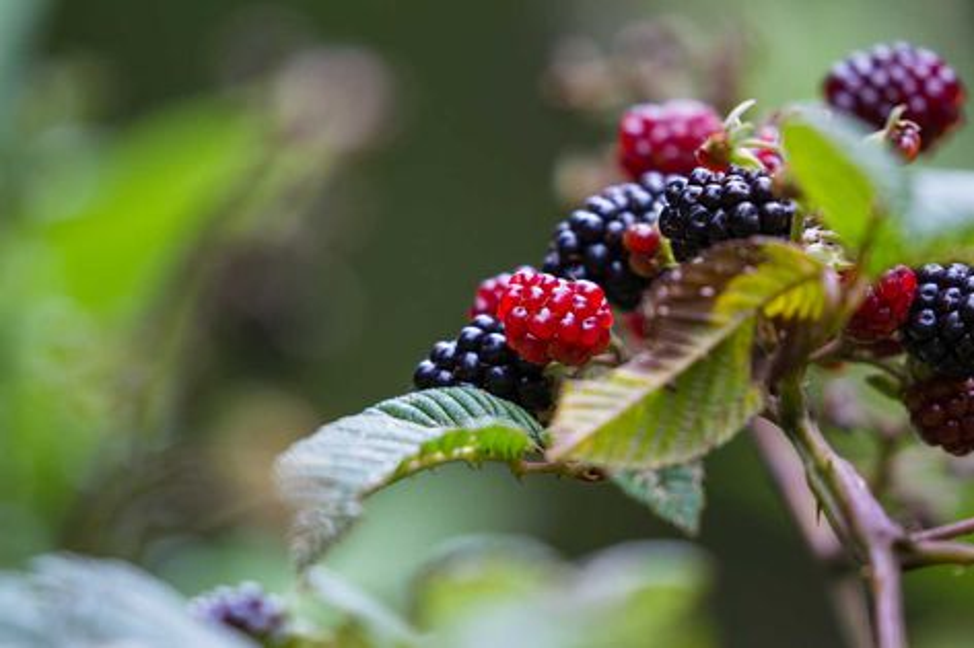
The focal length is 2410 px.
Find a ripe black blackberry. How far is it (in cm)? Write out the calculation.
Pixel: (721, 210)
Edge pixels: (659, 219), (791, 200)
Apparent size = √((791 − 659)² + (219 − 200)²) = 133 px
Physical size ≈ 1.9 cm
Depth = focal length × physical size / apparent size = 2410 × 1.9 / 133 = 34.4 cm
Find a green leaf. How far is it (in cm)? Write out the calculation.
Pixel: (690, 361)
Edge pixels: (587, 461), (802, 252)
Apparent size = √((802 − 587)² + (461 − 252)²) = 300 px
Physical size ≈ 3.9 cm
Depth = focal length × physical size / apparent size = 2410 × 3.9 / 300 = 31.3 cm
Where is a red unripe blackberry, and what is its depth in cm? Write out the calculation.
Pixel: (898, 87)
Edge pixels: (828, 75), (962, 101)
Apparent size = √((962 − 828)² + (101 − 75)²) = 136 px
Physical size ≈ 2.4 cm
Depth = focal length × physical size / apparent size = 2410 × 2.4 / 136 = 42.5 cm
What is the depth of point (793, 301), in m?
0.313
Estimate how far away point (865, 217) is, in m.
0.303
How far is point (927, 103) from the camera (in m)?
0.421
